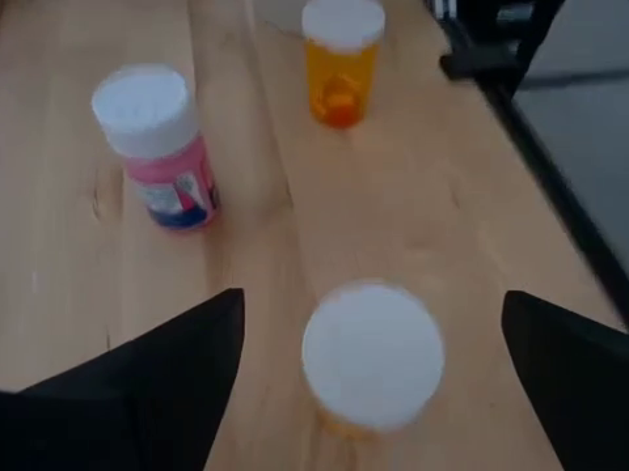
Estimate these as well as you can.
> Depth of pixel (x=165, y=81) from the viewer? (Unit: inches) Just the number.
7.2
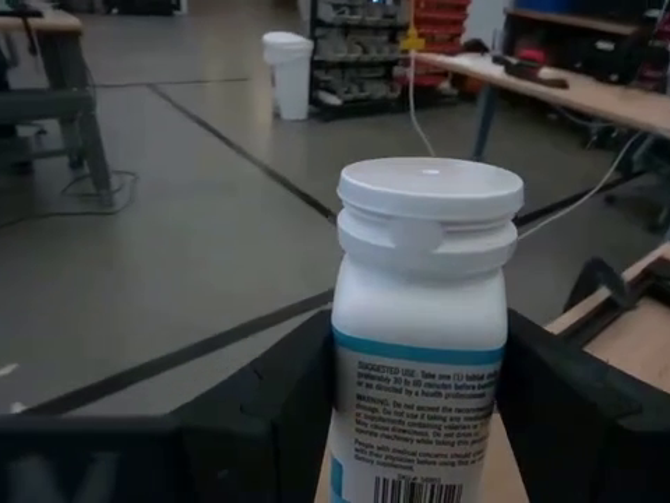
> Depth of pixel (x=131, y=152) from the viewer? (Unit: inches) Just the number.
116.3
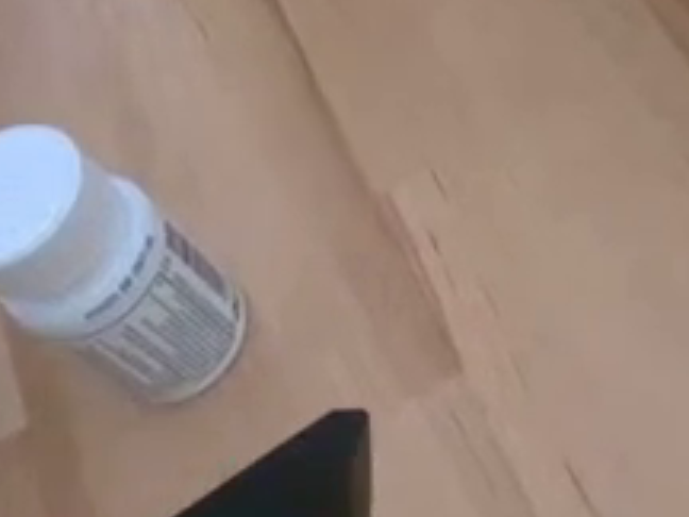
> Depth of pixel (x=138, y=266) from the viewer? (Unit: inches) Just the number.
11.6
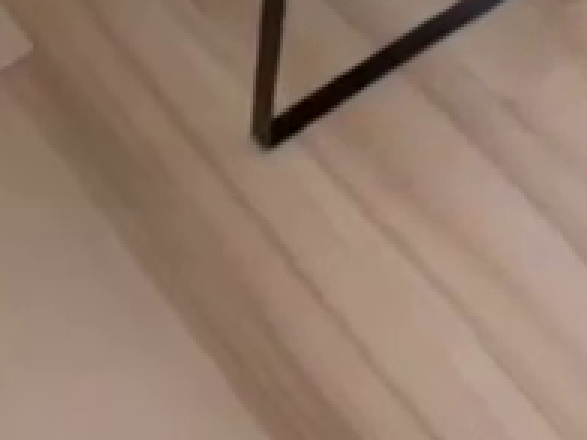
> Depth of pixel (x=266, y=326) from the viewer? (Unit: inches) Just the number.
15.2
